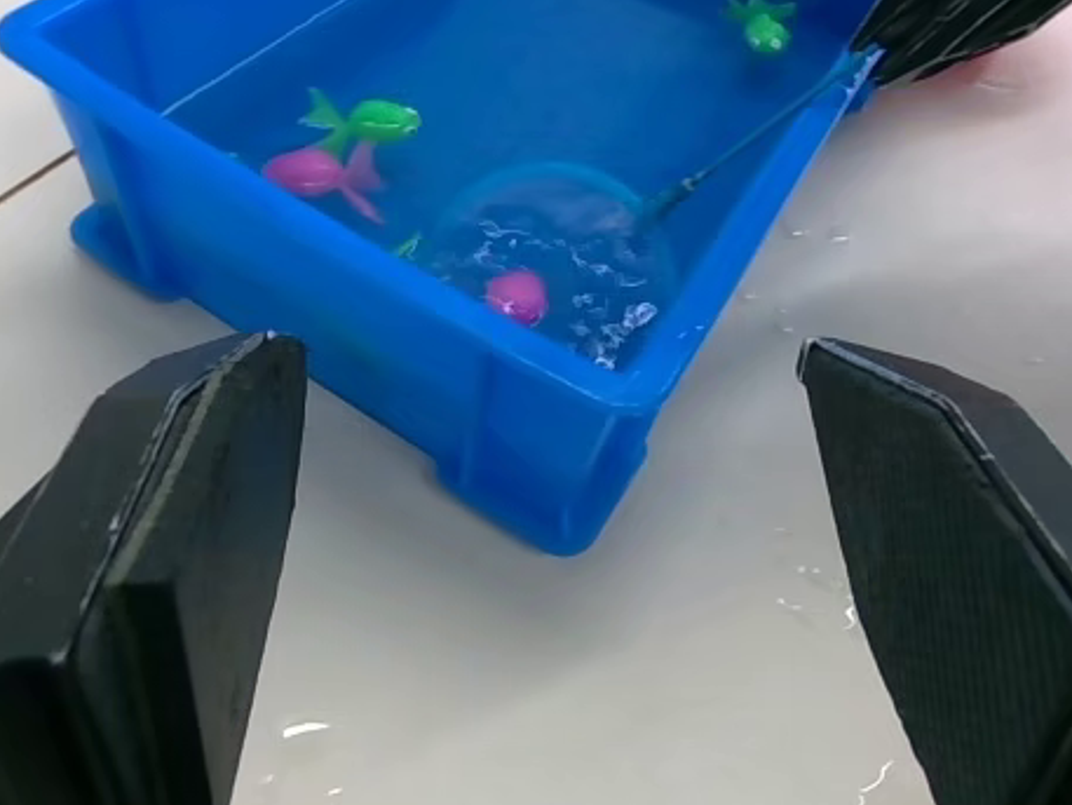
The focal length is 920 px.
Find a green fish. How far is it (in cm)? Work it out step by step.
Location: (381, 120)
Edge pixels: (301, 120), (408, 136)
Apparent size = sqrt((408 - 301)^2 + (136 - 120)^2) = 108 px
Real size: about 3.2 cm
Depth = focal length * real size / apparent size = 920 * 3.2 / 108 = 27.3 cm
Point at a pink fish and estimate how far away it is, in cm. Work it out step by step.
Location: (308, 172)
Edge pixels: (284, 153), (384, 186)
Apparent size = sqrt((384 - 284)^2 + (186 - 153)^2) = 105 px
Real size: about 3.1 cm
Depth = focal length * real size / apparent size = 920 * 3.1 / 105 = 27.2 cm
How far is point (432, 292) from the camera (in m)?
0.187
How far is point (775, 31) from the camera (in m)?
0.359
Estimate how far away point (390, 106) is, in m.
0.288
